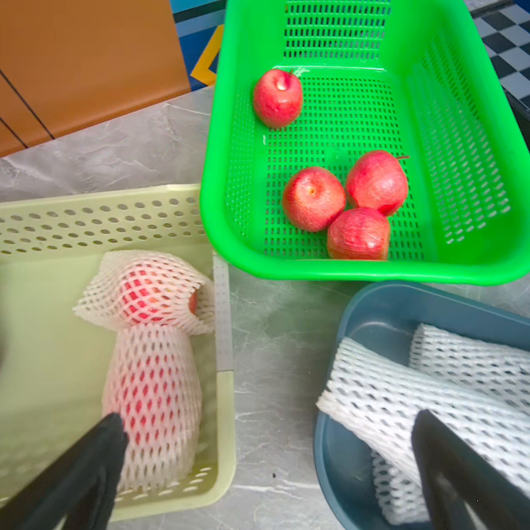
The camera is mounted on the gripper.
the pale yellow basket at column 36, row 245 L/R of the fingertips = left
the blue tray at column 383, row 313 lateral position vs fingertips = 10.6 centimetres right
TCP approach offset of the pale yellow basket = 20.3 centimetres
